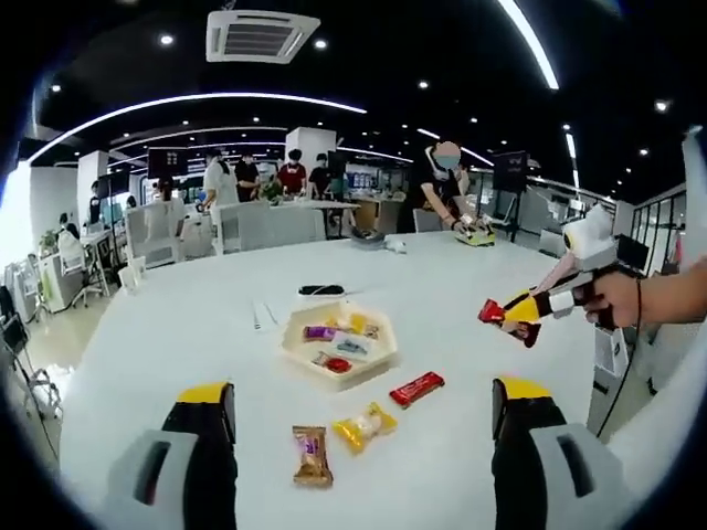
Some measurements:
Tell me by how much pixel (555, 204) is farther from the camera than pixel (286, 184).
roughly 2.5 ft
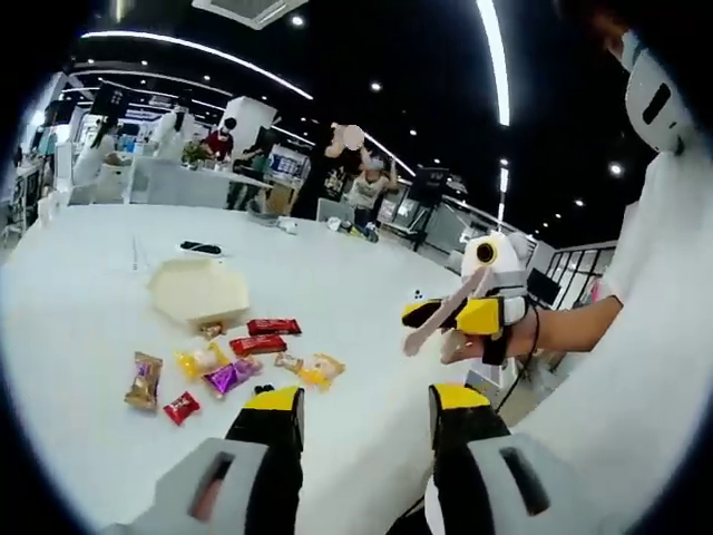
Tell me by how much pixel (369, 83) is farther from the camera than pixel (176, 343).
roughly 8.6 ft
